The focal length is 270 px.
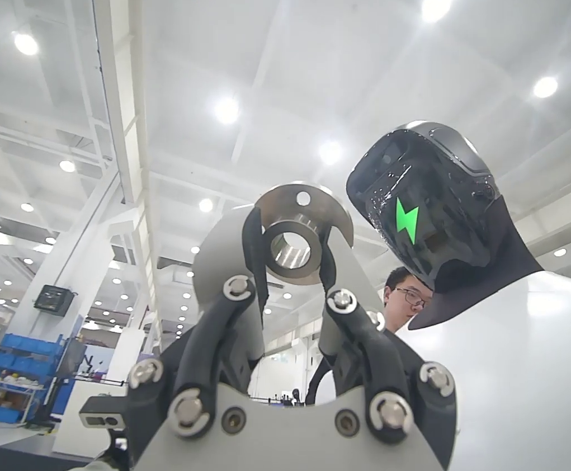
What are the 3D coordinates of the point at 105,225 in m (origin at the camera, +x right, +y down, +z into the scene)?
(-4.253, -0.231, 6.257)

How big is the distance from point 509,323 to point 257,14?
5410 mm

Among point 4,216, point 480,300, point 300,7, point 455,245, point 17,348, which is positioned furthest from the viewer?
point 4,216

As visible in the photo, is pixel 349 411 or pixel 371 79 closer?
pixel 349 411

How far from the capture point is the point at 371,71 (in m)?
4.699

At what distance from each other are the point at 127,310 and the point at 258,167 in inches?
242.21

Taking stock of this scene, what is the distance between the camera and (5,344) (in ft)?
14.576

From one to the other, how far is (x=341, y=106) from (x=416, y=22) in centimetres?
173.2

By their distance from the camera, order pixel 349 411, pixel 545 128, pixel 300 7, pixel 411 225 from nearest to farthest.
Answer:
pixel 349 411 → pixel 411 225 → pixel 300 7 → pixel 545 128

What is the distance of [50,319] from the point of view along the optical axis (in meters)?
5.123

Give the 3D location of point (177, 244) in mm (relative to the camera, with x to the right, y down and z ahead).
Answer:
(-3373, 289, 8385)

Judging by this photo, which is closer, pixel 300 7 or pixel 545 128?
pixel 300 7

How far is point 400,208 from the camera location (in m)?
0.354

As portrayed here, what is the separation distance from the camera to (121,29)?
388.5cm

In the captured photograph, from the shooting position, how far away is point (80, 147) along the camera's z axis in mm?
5516

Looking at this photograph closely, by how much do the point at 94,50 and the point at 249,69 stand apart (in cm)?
254.2

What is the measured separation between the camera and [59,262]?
5.528 metres

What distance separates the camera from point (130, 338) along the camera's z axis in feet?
25.548

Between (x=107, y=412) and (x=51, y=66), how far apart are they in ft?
20.859

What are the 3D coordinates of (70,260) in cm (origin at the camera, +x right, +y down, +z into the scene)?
(-461.3, 54.5, 561.8)

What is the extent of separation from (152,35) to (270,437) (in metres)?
5.976

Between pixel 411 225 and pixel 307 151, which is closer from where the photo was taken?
pixel 411 225

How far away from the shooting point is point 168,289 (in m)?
8.948
